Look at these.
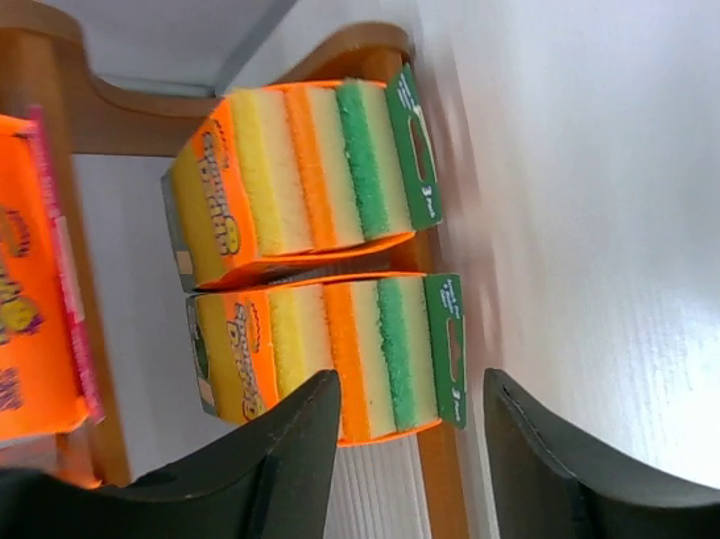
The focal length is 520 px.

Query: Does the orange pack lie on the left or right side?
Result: left
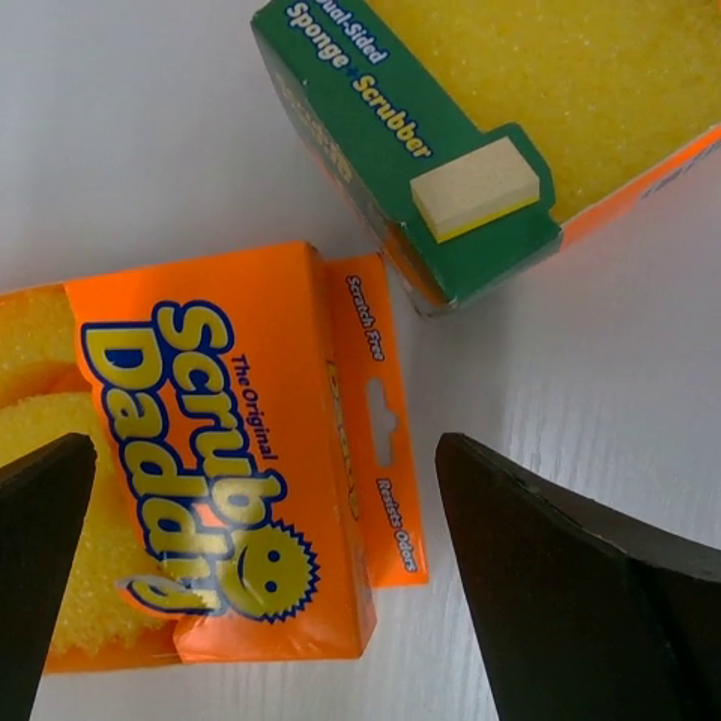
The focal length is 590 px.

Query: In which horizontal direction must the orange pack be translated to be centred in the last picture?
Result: right
